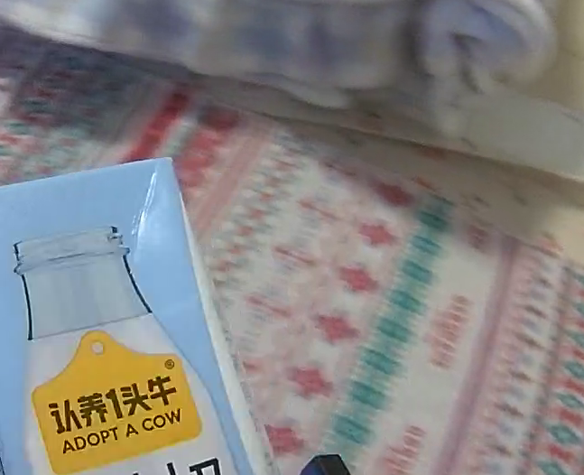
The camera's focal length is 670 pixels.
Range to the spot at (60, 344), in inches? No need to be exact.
4 inches
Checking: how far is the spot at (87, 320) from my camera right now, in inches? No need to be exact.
4 inches
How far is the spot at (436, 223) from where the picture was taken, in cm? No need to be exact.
34 centimeters
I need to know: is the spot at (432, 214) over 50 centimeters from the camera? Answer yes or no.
no
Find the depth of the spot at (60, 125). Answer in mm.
342 millimeters
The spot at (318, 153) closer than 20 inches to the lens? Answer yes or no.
yes
